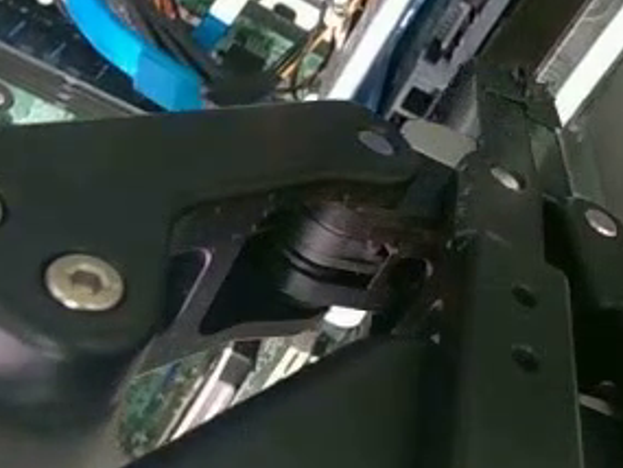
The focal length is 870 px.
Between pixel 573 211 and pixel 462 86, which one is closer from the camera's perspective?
pixel 573 211

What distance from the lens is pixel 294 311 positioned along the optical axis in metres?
0.110

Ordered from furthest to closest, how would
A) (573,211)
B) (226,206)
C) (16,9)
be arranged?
(16,9), (573,211), (226,206)

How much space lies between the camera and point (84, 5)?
159 millimetres

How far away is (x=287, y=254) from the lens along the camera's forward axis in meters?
0.109

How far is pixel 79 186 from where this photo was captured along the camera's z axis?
3.27 inches

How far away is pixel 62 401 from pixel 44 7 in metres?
0.276

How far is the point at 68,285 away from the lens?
0.073 m

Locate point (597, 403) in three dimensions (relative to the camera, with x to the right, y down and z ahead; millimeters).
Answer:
(31, 18, 92)

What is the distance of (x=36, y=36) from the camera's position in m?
0.312

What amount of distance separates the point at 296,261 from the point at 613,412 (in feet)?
0.137

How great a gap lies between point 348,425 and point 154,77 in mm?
92

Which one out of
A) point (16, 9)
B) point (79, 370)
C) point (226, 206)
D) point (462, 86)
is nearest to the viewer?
point (79, 370)

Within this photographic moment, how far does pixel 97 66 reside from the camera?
0.316m

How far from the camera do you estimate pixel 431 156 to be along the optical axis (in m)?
0.120

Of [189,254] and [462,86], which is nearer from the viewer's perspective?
[189,254]

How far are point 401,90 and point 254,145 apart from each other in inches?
3.08

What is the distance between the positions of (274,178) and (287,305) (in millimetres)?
19

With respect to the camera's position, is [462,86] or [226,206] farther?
[462,86]

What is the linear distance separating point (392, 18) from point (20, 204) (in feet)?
0.350

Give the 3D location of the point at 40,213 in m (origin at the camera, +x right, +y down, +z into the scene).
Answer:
(-0.023, -0.002, 0.078)

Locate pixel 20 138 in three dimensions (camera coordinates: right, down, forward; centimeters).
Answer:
(-2.7, -0.9, 8.5)

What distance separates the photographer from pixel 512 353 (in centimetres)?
8.1
